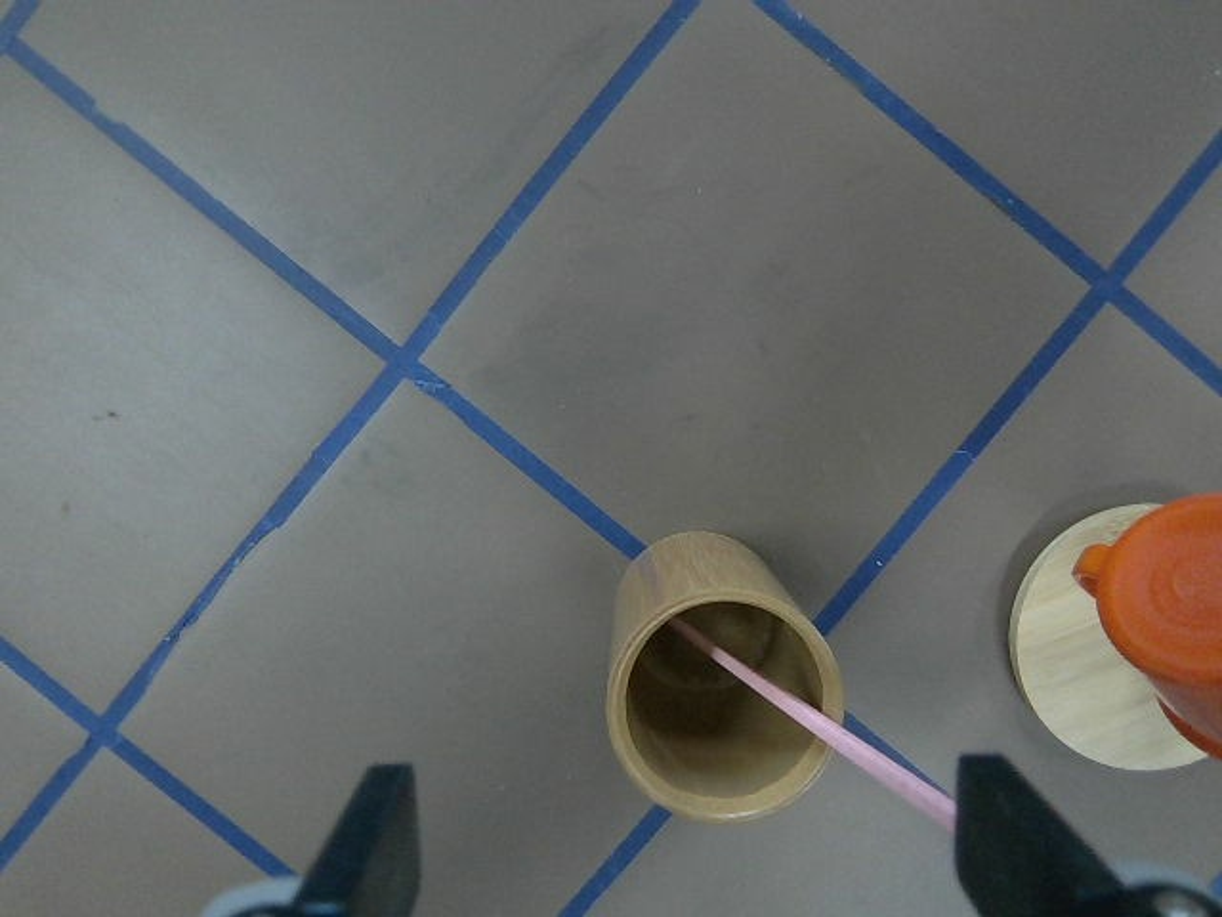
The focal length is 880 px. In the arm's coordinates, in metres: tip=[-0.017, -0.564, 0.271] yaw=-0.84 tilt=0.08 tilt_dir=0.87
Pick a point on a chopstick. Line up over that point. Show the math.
Chopstick: at (823, 723)
Going straight down, the gripper lands at: (657, 626)
Error right in the image ≈ 0.056 m
Error up in the image ≈ -0.032 m
Image right, in the arm's axes = (cos(yaw), sin(yaw)) = (cos(-0.84), sin(-0.84)) = (0.667, -0.745)
Image up, in the arm's axes = (-sin(yaw), cos(yaw)) = (0.745, 0.667)
Move = error right × image right + error up × image up = 0.056 × (0.667, -0.745) + (-0.032) × (0.745, 0.667) = (0.014, -0.063) m
Target = tip + move = (-0.017, -0.564) + (0.014, -0.063) = (-0.003, -0.627) m
Length of the move = √(0.014² + (-0.063)²) = 0.065 m
Lined up to begin with (within 0.02 m)? 0.065 ≥ 0.02, so no
